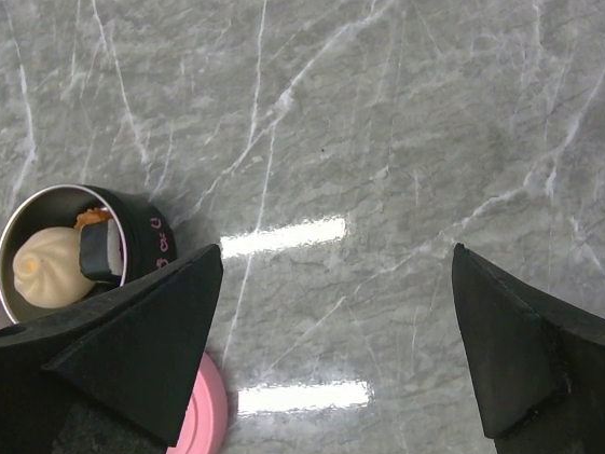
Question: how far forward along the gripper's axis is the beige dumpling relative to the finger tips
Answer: 0.063 m

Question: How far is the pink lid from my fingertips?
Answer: 0.254 m

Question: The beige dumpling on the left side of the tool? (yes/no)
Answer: Yes

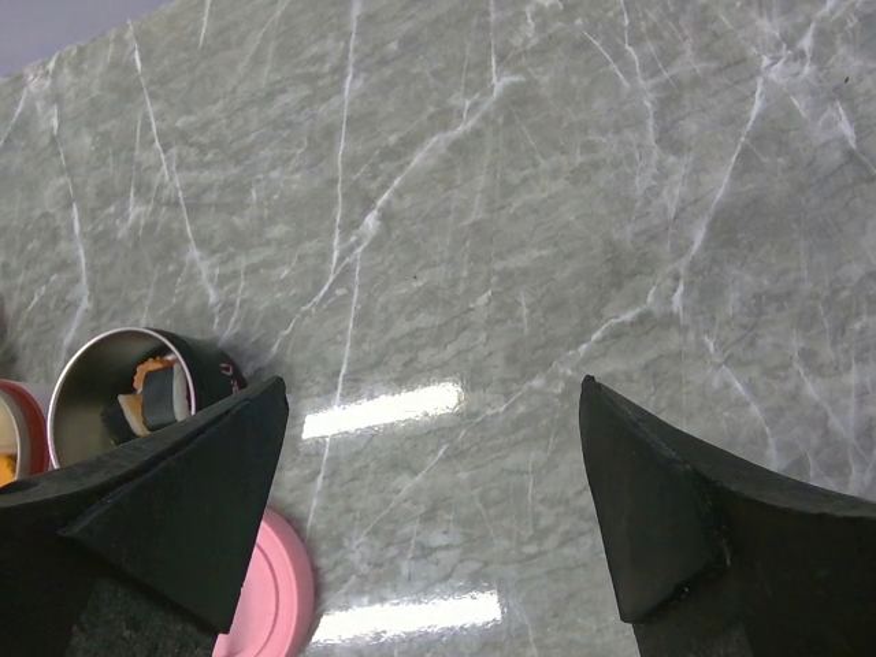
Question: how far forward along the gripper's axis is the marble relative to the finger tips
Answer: 0.225 m

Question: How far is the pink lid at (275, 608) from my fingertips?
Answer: 0.277 m

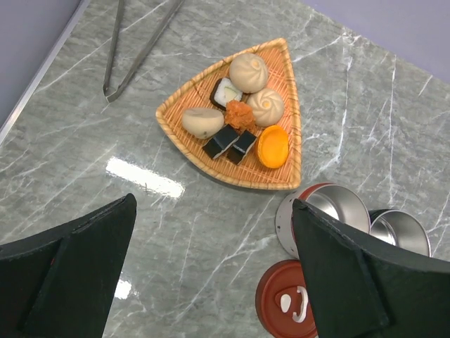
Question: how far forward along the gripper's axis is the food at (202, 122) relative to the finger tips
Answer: 0.196 m

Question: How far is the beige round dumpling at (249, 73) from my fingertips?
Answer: 0.286 m

